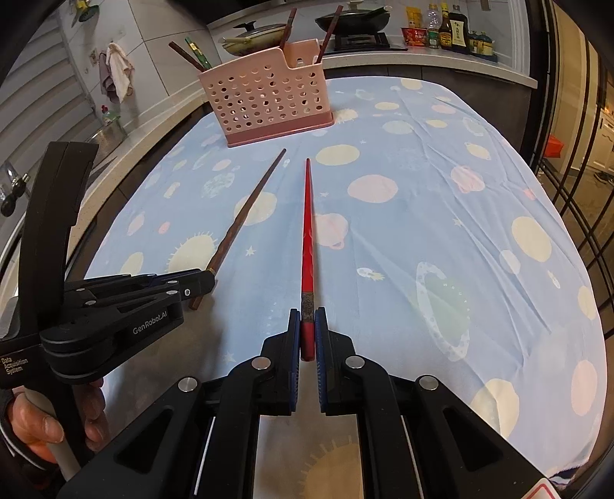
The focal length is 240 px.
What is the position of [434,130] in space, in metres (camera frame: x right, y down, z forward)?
(0.184, -0.186, 0.274)

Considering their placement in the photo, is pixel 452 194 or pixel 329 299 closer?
pixel 329 299

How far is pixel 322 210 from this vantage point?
0.218 meters

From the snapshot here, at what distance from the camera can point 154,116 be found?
0.721m

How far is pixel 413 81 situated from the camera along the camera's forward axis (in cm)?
40.0

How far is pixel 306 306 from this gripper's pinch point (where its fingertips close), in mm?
10

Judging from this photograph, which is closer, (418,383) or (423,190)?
(418,383)

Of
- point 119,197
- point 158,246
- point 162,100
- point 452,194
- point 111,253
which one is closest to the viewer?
point 452,194

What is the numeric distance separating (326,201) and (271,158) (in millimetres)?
131

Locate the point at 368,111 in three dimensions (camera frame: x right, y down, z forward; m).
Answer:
(0.102, -0.249, 0.341)

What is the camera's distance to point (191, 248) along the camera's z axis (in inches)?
9.05

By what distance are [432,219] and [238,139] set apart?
1.068ft

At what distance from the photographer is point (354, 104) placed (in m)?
0.371

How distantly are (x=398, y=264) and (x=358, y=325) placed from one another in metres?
0.055

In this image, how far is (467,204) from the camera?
0.609ft

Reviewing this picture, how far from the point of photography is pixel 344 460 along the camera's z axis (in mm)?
98

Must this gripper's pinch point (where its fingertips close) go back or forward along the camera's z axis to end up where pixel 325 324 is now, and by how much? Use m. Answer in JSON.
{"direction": "back", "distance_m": 0.024}

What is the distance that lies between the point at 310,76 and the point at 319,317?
0.327 meters

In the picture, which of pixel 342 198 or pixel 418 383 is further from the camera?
pixel 342 198

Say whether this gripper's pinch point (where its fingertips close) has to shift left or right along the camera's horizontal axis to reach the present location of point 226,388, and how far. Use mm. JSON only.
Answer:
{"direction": "left", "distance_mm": 27}

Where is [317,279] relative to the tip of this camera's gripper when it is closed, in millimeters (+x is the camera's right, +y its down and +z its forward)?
(6, -21, 47)

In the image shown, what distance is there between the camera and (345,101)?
389 mm

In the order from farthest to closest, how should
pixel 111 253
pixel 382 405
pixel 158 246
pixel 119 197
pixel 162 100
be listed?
pixel 162 100 → pixel 119 197 → pixel 111 253 → pixel 158 246 → pixel 382 405

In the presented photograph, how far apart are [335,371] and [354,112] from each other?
40.3 cm

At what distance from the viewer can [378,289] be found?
0.525ft

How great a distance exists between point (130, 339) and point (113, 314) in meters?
0.014

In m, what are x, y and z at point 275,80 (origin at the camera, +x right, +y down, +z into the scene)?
(-0.047, -0.252, 0.267)
